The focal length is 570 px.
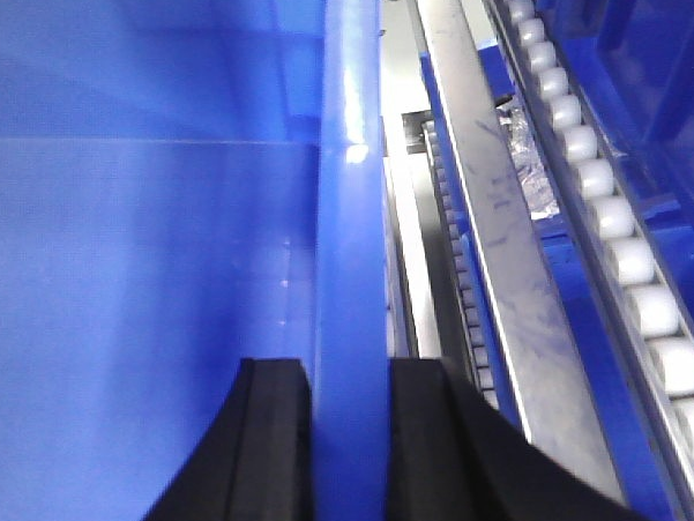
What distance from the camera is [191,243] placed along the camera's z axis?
0.987 feet

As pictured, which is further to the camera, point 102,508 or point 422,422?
point 102,508

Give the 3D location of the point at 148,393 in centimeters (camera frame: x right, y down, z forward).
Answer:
(-9.4, 6.3, 27.2)

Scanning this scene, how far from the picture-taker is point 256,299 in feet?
0.953

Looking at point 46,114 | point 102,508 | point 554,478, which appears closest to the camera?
point 554,478

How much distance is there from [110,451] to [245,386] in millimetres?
195

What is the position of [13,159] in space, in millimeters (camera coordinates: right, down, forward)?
(-189, -57, 322)

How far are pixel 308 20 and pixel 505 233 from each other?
18.8cm

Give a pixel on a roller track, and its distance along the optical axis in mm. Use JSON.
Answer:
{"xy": [618, 238], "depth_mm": 377}

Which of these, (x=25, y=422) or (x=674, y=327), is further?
(x=674, y=327)

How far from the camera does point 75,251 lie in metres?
0.298

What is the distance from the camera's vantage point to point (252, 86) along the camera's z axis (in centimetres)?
27.7

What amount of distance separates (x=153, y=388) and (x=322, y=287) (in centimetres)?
17.5

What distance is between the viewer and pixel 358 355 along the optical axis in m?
0.113

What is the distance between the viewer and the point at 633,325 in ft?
1.130

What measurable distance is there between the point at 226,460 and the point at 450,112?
38.5 cm

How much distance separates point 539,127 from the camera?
46.6 cm

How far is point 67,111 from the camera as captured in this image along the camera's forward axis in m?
0.305
